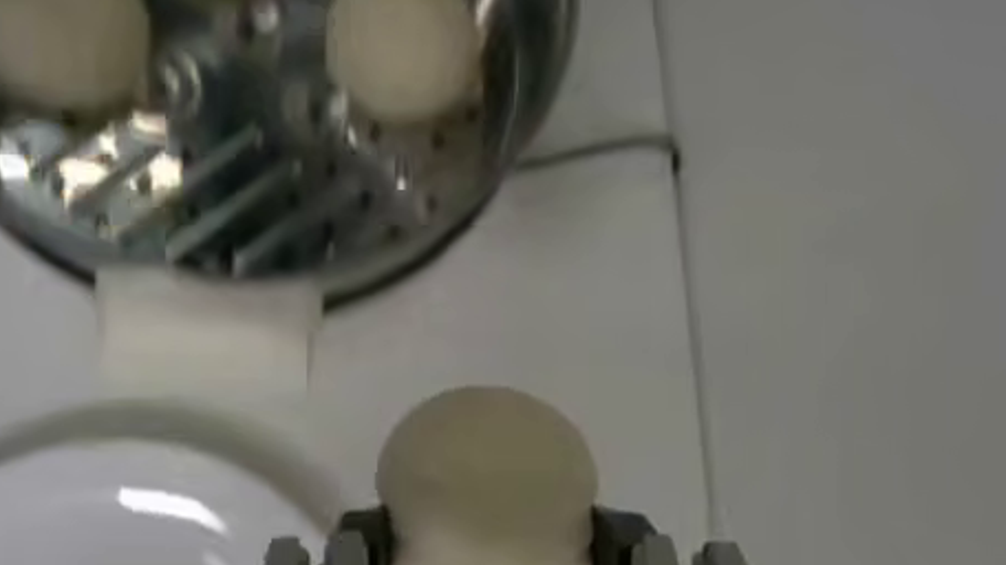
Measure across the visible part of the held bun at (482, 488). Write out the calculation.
Physical span: about 6.9 cm
Opposite edges: (378, 488), (596, 488)
Span in pixels = 596 - 378 = 218 px
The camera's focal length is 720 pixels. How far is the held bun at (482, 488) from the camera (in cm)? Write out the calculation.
Distance from the camera = focal length * physical span / span in pixels = 720 * 6.9 / 218 = 22.8 cm
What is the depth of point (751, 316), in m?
0.524
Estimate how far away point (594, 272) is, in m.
0.523
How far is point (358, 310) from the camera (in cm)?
48.3
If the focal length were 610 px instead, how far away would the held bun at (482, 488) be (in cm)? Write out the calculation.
Distance from the camera = focal length * physical span / span in pixels = 610 * 6.9 / 218 = 19.3 cm
